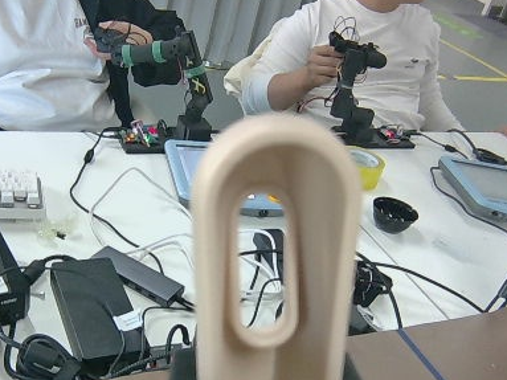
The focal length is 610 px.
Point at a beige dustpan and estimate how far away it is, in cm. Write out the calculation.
Position in the image: (268, 379)
Endpoints: (197, 344), (343, 344)
Apparent size = 343 - 197 = 146 px
True size ≈ 3.1 cm
Depth = focal length × true size / apparent size = 610 × 3.1 / 146 = 13.0 cm
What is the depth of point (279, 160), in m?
0.121
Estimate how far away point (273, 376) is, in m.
0.144
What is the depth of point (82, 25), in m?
1.391
